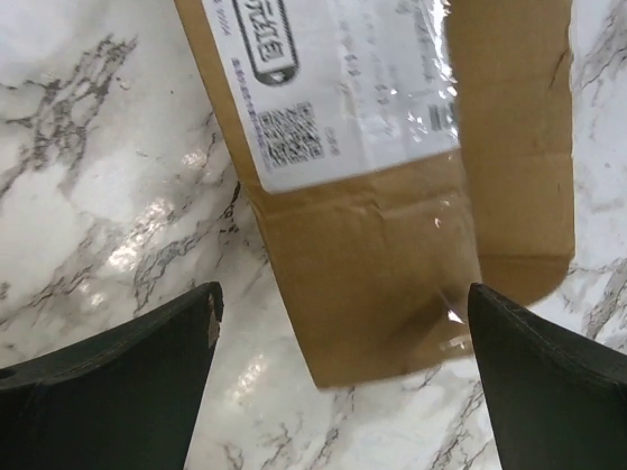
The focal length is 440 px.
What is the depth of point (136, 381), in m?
0.093
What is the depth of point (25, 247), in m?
0.195
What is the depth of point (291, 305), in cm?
15.2
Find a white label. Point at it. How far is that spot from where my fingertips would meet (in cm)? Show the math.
Where the fingertips would meet: at (343, 294), depth: about 14.9 cm
White label: at (332, 53), depth: about 12.2 cm
Forward = object depth - fingertip depth = 12.2 - 14.9 = -2.7 cm
Right of the fingertips: about -0.2 cm
Down from the fingertips: about -7.1 cm
Distance = sqrt(forward^2 + right^2 + down^2) = sqrt((-2.7)^2 + (-0.2)^2 + (-7.1)^2) = 7.6 cm
